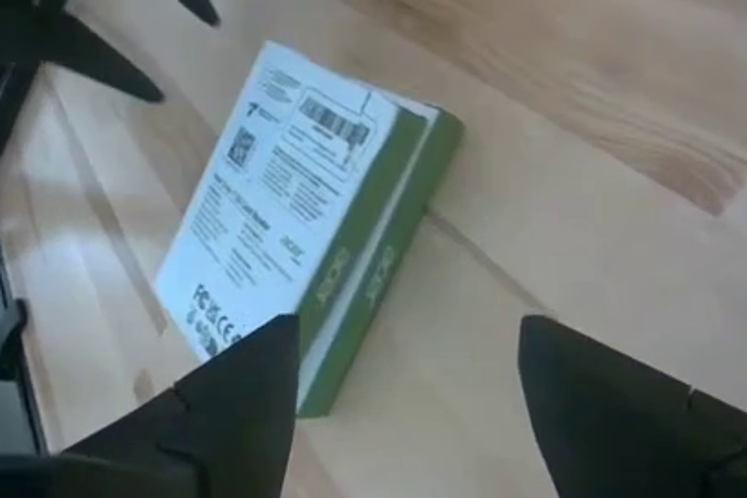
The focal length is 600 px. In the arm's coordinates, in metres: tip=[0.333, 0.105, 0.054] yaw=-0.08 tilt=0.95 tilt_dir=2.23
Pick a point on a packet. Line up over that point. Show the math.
Packet: pixel (288, 204)
Where the gripper would land: (575, 359)
Offset right in the picture ~ -0.079 m
Offset up in the picture ~ 0.054 m
Picture right, in the arm's axes = (cos(yaw), sin(yaw)) = (cos(-0.08), sin(-0.08)) = (0.997, -0.080)
Picture up, in the arm's axes = (-sin(yaw), cos(yaw)) = (0.080, 0.997)
Move = offset right * picture right + offset up * picture up = -0.079 * (0.997, -0.080) + 0.054 * (0.080, 0.997) = (-0.074, 0.060) m
Target = tip + move = (0.333, 0.105) + (-0.074, 0.060) = (0.259, 0.165) m
Length of the move = sqrt((-0.074)**2 + 0.060**2) = 0.095 m
Lined up before the move (within 0.02 m)? 0.095 >= 0.02, so no
